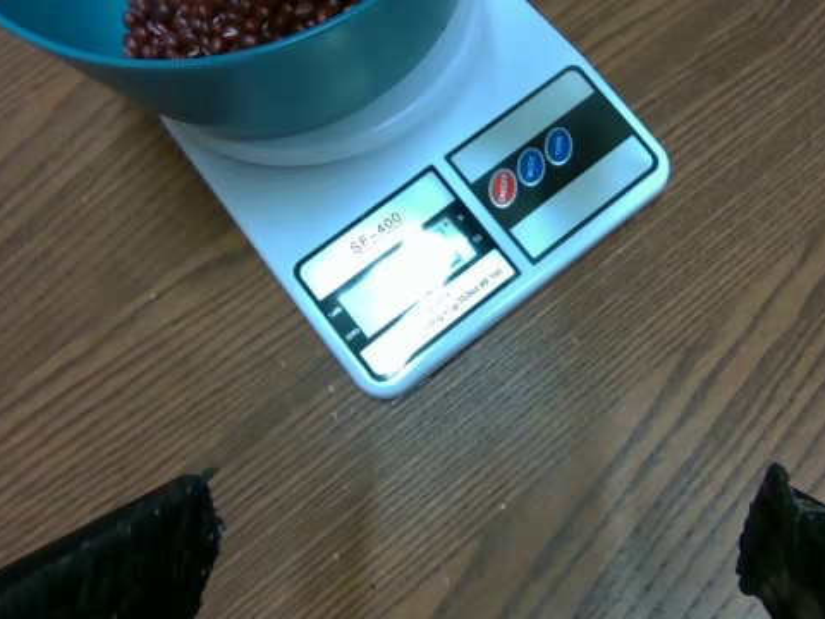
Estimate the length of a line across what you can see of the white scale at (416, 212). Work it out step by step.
Actual size ≈ 15.0 cm
Opposite edges: (270, 268), (568, 44)
Size in the image = √((568 - 270)² + (268 - 44)²) = 373 px
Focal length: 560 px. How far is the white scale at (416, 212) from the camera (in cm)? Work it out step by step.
Depth = focal length · actual size / size in the image = 560 · 15.0 / 373 = 22.5 cm
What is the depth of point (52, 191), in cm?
24.4
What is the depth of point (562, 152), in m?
0.22
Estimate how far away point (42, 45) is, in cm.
13.9
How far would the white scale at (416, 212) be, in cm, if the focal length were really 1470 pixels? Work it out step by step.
Depth = focal length · actual size / size in the image = 1470 · 15.0 / 373 = 59.1 cm
